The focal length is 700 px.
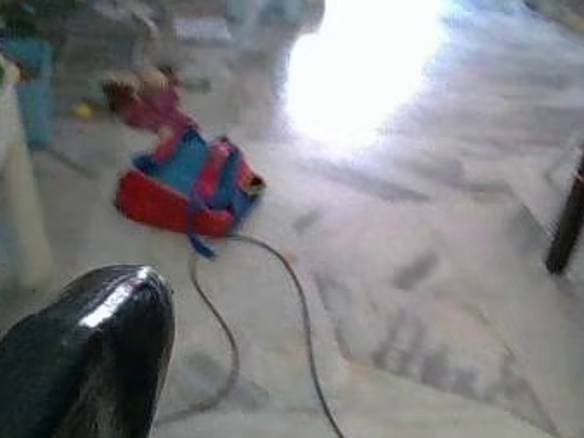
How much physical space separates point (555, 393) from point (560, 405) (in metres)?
0.03

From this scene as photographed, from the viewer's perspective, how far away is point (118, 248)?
1379mm

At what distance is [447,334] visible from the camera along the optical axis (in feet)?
3.98

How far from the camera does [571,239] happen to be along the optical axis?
4.399 feet

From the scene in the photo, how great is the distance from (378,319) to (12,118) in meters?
0.67

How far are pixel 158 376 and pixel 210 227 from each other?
4.317ft

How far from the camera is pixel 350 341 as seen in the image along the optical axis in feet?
3.91

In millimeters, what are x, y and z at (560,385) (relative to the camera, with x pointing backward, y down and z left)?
(-1124, 274, -442)

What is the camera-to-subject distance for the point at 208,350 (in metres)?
1.17

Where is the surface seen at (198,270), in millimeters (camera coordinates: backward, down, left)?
(-1336, 98, 175)

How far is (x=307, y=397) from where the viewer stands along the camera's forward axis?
3.568 feet

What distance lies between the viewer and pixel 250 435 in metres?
1.02

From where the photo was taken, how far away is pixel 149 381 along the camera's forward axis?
0.09 meters

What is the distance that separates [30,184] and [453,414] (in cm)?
77.2

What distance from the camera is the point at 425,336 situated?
3.972 feet

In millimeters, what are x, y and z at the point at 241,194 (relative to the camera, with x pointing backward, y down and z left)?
(-1506, -51, 106)
